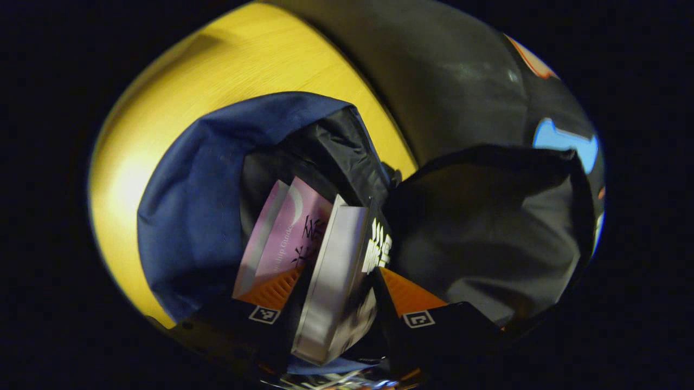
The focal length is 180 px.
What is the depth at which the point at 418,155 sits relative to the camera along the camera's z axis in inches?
15.66

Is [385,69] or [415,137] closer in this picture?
[385,69]

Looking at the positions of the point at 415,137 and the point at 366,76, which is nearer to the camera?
the point at 366,76

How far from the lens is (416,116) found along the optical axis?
0.918 feet

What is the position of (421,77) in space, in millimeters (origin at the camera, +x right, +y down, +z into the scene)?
(116, -212, 186)

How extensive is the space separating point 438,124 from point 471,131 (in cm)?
6.8

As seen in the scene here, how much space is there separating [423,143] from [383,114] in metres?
0.12

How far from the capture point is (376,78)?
9.12 inches

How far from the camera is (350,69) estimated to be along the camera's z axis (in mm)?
216

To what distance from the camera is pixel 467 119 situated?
22.0 centimetres

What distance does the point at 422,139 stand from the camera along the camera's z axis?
0.34 meters

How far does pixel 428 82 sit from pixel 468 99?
0.07m

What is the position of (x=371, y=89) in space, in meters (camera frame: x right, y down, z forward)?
(0.046, -0.228, 0.257)

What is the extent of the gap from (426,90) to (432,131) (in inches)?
4.21

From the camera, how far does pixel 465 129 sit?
0.24 m

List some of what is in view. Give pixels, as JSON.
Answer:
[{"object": "yellow table", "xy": [217, 70]}, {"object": "blue schoolbag", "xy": [190, 200]}, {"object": "pink book", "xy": [287, 233]}]

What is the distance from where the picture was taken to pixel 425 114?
0.861 feet
